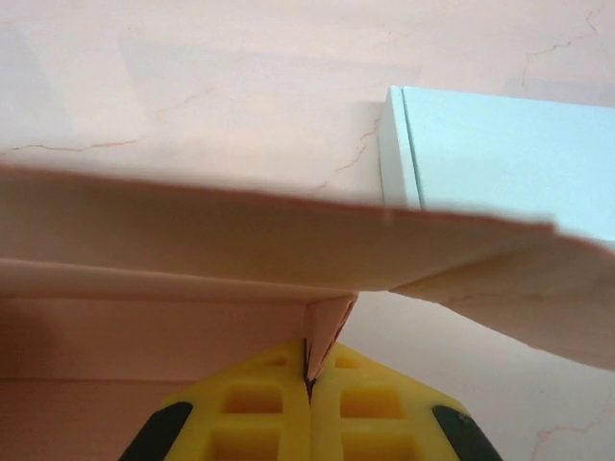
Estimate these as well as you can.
> Depth estimate for the spot at 324,80, please. A rough figure will do. Reply in plain English.
The spot at 324,80 sits 11 inches from the camera.
> Depth estimate for the spot at 307,142, please. A rough figure will do. Reply in plain English.
The spot at 307,142 sits 10 inches from the camera.
> Depth estimate for the spot at 553,190, please. A rough figure will do. Reply in plain English.
The spot at 553,190 sits 7 inches from the camera.
